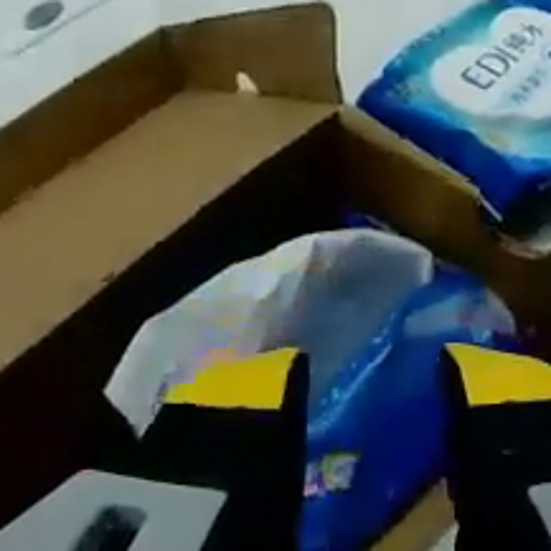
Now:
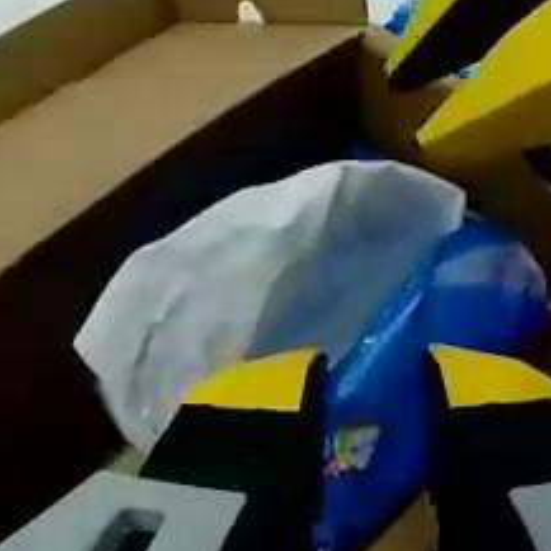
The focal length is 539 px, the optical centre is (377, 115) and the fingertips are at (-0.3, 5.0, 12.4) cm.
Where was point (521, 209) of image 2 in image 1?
[486, 265]
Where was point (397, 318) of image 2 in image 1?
[370, 363]
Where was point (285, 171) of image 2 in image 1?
[268, 245]
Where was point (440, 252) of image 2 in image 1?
[410, 305]
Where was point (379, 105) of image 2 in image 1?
[360, 172]
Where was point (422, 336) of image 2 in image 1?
[399, 374]
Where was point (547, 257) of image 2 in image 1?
[513, 302]
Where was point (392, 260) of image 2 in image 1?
[366, 314]
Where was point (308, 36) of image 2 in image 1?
[295, 112]
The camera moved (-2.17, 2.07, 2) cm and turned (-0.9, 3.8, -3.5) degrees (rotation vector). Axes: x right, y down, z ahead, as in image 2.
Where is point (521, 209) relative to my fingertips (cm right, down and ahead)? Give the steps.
Match in image 1: (486, 265)
Lens distortion: small
Corrected for the turn = (486, 265) rotated by (0.9, -3.8, 3.5) degrees = (440, 260)
Disparity in x = 440 - 521 = -81 px
Pixels from centre = 440 - 377 = 63 px
Depth = (focal length * move right - pixels from centre * move ahead) / disparity = (539 * (-2.17) - 63 * 2) / (-81) = (-1169.63 - 126) / (-81) = -1295.63 / (-81) = 16.0 cm
Right of the camera: about 4.4 cm
Down from the camera: about 2.9 cm
Offset = (right, down, depth) - fingertips = (4.4, 2.9, 16.0) - (-0.3, 5.0, 12.4) = (4.7, -2.1, 3.6) cm
Between the fingers? no
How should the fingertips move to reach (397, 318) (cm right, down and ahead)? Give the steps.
Match in image 1: (370, 363)
Lens distortion: large, but it has little effect on this depth
Corrected for the turn = (370, 363) rotated by (0.9, -3.8, 3.5) degrees = (320, 352)
Disparity in x = 320 - 397 = -77 px
Pixels from centre = 320 - 377 = -57 px
Depth = (focal length * move right - pixels from centre * move ahead) / disparity = (539 * (-2.17) - (-57) * 2) / (-77) = (-1169.63 - (-114)) / (-77) = -1055.63 / (-77) = 13.7 cm
Right of the camera: about 0.5 cm
Down from the camera: about 5.5 cm
Offset = (right, down, depth) - fingertips = (0.5, 5.5, 13.7) - (-0.3, 5.0, 12.4) = (0.8, 0.5, 1.3) cm
Between the fingers? maybe
